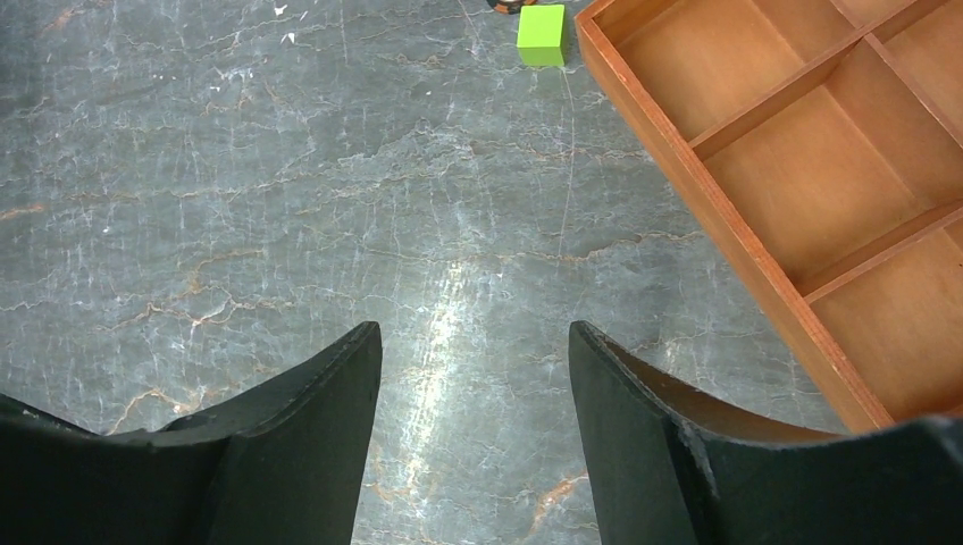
[request] From the jaws, how far left or right is the green cube (inches)? Use a full sentence.
[reply] The TCP must translate sideways to align with the green cube, by 1.4 inches to the right.
[request] Determine the left-right offset of the wooden tray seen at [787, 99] from the fingertips. (in inches) Use a full sentence.
[reply] For the fingers to line up with the wooden tray, the hand should shift 6.1 inches to the right.
[request] how far forward must the claw go to be level with the wooden tray
(in inches) Use a full sentence.
[reply] Depth-wise, along the approach, the wooden tray lies in front of the fingers by 5.4 inches.
[request] Can you tell how far the green cube is from the camera (inches)? Use a full sentence.
[reply] Measured from the camera, the green cube is 10.8 inches away.
